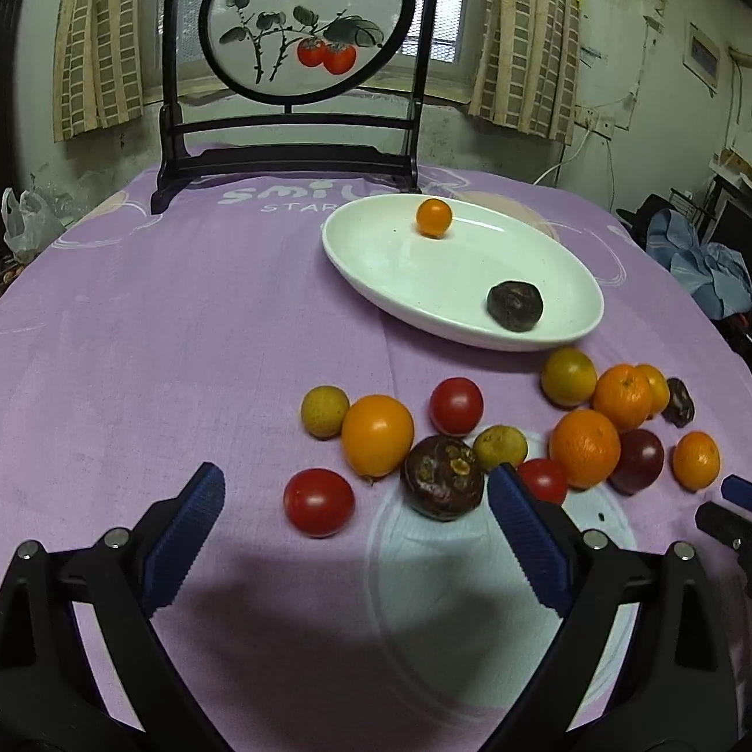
The red tomato seen at 317,497 and the white plate seen at 430,283: which one is nearer to the camera?
(A) the white plate
(B) the red tomato
Answer: (B) the red tomato
I'm wondering whether the red tomato seen at 317,497 is less wide than 0.5 inches.
(A) Yes
(B) No
Answer: (B) No
What's the as-the-crow-flies distance from the red tomato seen at 317,497 to the white plate seen at 430,283?
(A) 8.2 inches
(B) 17.1 inches
(C) 74.3 inches
(D) 35.6 inches
Answer: (A) 8.2 inches
